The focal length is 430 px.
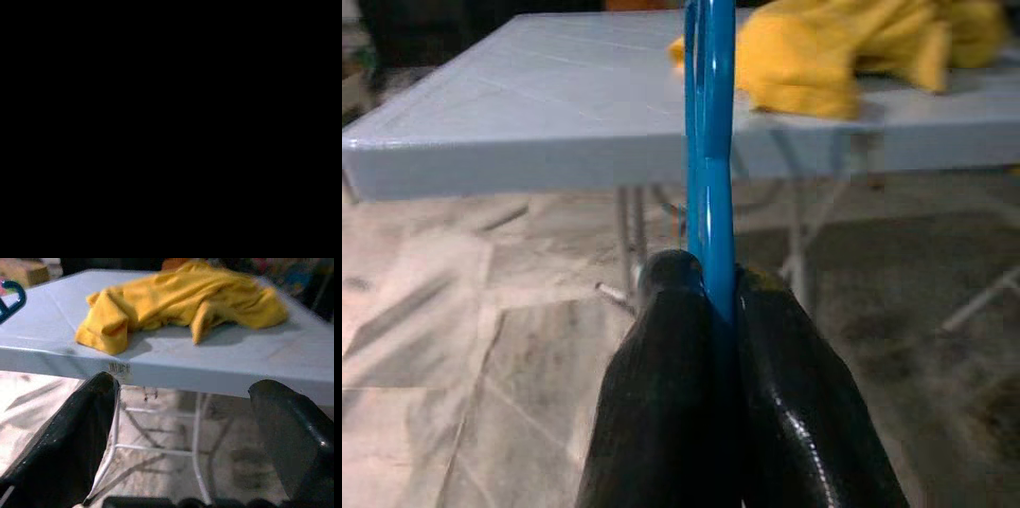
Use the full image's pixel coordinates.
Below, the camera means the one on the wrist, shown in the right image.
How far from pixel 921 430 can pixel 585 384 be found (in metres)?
0.746

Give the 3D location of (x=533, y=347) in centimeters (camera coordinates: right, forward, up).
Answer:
(-38.5, 109.8, -24.4)

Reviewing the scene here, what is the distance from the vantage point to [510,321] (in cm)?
117.3

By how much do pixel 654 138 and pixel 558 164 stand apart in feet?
0.232

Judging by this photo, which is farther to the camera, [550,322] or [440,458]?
[550,322]

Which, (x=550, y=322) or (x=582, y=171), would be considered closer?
(x=582, y=171)

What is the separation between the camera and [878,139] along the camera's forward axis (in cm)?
31.9

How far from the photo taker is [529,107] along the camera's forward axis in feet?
1.171

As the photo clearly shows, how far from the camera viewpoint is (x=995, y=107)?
0.351 meters

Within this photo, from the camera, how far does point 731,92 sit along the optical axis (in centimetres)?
8.5

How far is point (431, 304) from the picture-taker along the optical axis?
4.042ft

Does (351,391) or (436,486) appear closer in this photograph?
(436,486)

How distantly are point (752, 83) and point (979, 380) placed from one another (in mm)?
1007

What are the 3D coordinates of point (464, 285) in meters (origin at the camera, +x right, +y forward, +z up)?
(-0.659, 1.291, -0.101)

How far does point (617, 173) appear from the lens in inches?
12.15

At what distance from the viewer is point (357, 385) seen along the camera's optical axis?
3.346 ft

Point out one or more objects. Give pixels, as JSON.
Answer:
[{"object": "hanger", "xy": [709, 127]}]

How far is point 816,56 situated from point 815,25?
3.46 inches
